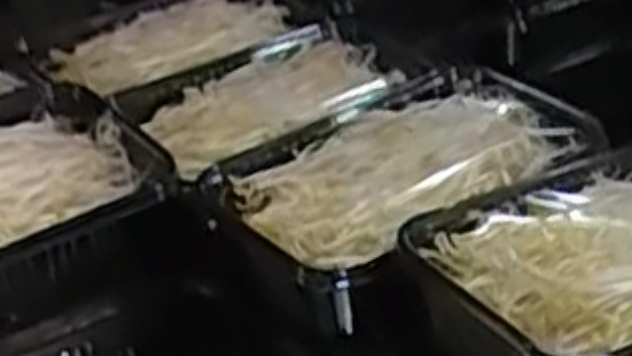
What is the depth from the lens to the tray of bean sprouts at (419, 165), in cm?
62.9
